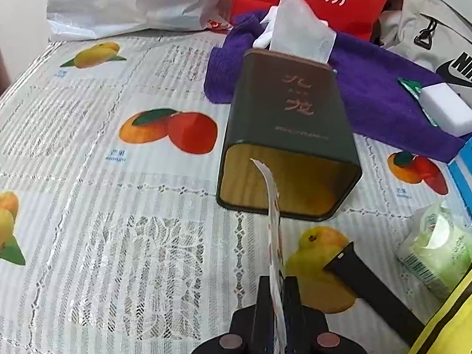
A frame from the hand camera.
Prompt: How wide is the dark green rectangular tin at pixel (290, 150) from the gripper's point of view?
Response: 75 millimeters

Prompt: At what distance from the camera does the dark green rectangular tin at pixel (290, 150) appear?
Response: 146 millimeters

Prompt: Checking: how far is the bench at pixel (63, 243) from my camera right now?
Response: 142 millimeters

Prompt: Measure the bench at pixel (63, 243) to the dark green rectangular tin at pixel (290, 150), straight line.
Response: 151 millimeters

